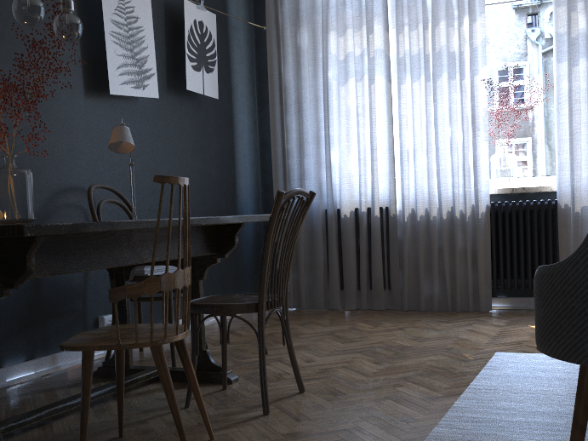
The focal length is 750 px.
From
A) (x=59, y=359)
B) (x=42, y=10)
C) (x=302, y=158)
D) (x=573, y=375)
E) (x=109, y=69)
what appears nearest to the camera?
(x=42, y=10)

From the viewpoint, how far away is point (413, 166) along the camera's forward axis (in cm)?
526

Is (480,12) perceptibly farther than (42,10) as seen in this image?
Yes

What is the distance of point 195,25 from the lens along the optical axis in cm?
491

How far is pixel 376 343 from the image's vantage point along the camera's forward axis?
13.3 ft

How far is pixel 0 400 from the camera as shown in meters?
3.13

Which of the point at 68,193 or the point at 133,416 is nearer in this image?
the point at 133,416

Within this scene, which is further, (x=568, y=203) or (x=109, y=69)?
(x=568, y=203)

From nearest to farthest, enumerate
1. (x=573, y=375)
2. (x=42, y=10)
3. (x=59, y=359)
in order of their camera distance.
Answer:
(x=42, y=10) < (x=573, y=375) < (x=59, y=359)

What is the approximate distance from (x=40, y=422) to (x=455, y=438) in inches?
58.9

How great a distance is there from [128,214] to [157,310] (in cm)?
76

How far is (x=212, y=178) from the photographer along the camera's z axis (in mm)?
5259

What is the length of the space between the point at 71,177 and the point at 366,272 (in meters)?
2.32

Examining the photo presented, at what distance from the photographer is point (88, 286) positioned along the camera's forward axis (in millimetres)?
4013

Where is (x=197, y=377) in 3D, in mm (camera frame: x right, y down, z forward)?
(-421, 689, 3298)

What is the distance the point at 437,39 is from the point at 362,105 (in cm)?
69

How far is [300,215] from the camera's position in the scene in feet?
9.59

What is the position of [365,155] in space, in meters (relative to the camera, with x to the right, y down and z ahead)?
(0.51, -0.47, 5.44)

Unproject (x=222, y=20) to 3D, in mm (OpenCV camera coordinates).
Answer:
(-510, -1432, 5481)

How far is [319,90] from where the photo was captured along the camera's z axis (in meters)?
5.56

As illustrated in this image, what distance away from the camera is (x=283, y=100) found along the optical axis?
5.66 meters

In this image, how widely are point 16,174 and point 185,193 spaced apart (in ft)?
3.85

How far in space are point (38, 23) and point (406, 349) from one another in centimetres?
230
